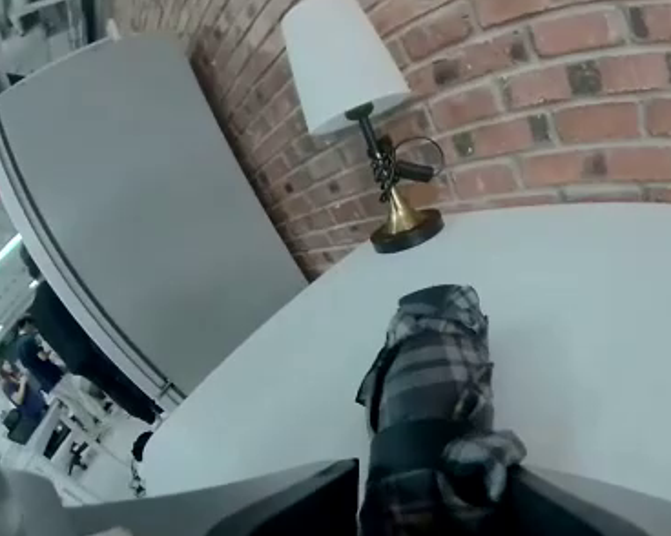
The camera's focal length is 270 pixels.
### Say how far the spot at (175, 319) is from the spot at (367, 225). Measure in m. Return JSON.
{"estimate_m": 0.522}

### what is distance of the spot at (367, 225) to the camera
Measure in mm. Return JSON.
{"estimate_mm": 675}

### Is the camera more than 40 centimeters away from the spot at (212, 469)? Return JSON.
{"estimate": false}

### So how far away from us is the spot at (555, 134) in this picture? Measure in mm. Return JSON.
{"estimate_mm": 293}

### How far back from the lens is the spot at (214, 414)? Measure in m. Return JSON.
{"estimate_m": 0.330}

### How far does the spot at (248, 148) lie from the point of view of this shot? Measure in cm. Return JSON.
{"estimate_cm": 85.3}

